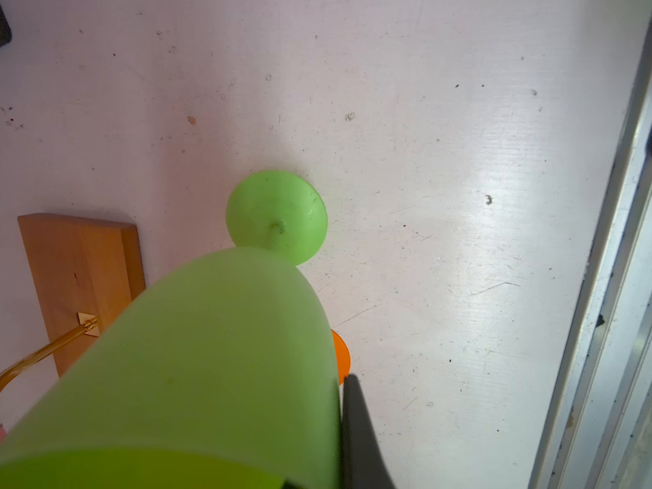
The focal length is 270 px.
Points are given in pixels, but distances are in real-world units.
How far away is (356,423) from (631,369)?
28.9 cm

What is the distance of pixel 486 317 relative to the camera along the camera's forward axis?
9.16 inches

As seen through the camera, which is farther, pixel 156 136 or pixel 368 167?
pixel 156 136

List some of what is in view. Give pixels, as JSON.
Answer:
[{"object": "orange glass", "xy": [341, 355]}]

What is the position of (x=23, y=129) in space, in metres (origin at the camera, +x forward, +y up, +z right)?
(0.273, 0.106, -0.298)

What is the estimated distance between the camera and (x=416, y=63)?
0.191m

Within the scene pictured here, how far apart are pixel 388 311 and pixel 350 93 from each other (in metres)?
0.173

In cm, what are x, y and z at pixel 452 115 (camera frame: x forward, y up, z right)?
(19.6, 8.8, 9.2)

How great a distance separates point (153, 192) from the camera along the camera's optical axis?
262 millimetres

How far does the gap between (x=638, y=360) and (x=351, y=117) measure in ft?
0.970

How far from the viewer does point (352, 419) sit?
7.4 cm

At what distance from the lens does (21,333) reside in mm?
358

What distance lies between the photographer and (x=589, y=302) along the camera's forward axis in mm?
214

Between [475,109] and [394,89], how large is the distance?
5.9cm

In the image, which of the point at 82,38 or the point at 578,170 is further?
the point at 82,38

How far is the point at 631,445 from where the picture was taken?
23.9cm

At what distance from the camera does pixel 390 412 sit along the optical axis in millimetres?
278
